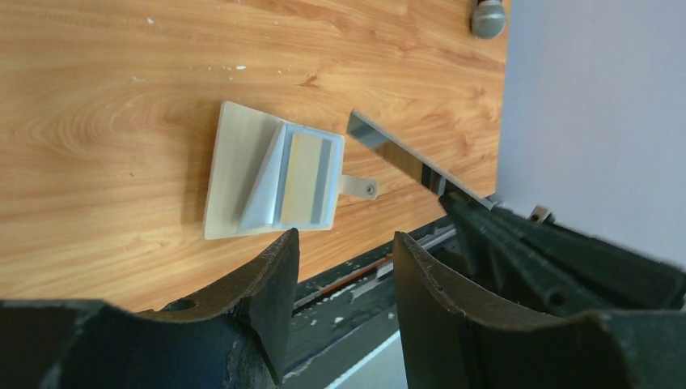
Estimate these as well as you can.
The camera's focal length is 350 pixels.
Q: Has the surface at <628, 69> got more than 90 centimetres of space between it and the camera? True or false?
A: False
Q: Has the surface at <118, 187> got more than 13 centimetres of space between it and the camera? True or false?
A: True
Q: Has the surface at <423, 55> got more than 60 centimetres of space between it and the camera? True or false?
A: False
